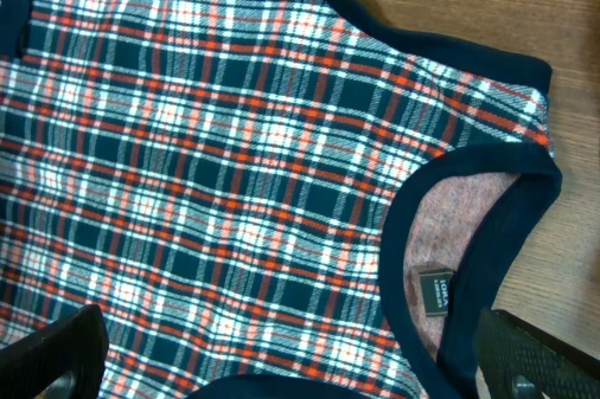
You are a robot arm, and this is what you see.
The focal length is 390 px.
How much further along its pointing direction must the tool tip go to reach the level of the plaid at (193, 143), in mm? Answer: About 198 millimetres.
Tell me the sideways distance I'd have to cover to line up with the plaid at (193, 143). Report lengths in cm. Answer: Left by 8.0 centimetres.
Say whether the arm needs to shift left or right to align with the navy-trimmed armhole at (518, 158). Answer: Right.
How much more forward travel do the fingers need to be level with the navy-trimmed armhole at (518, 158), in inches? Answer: About 5.3 inches.
